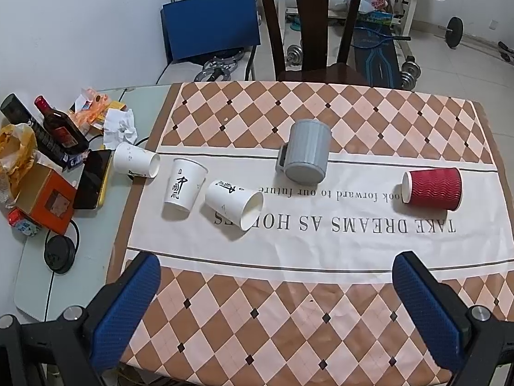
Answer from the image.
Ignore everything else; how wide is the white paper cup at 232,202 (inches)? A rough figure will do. Approximately 2 in
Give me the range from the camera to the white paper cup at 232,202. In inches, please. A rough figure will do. Approximately 18 in
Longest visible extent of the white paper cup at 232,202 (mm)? Approximately 105 mm
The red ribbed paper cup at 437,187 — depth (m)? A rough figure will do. Approximately 0.44 m
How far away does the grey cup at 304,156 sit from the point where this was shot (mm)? Approximately 480 mm
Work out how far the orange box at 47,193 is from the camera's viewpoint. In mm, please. Approximately 432 mm
